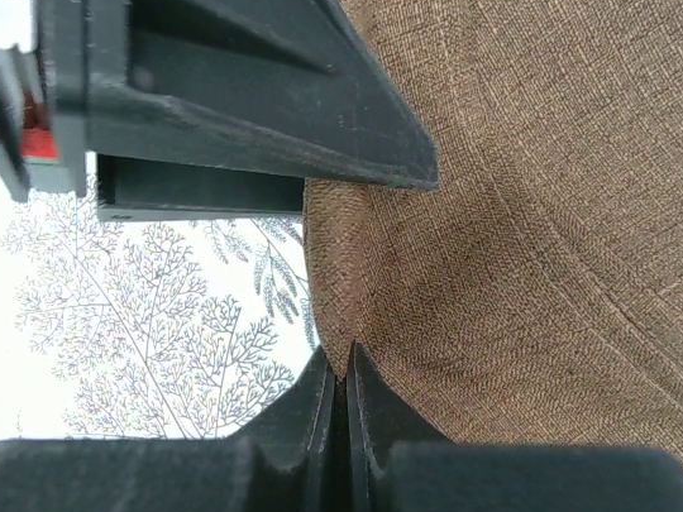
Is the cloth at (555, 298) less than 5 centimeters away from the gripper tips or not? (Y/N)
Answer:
N.
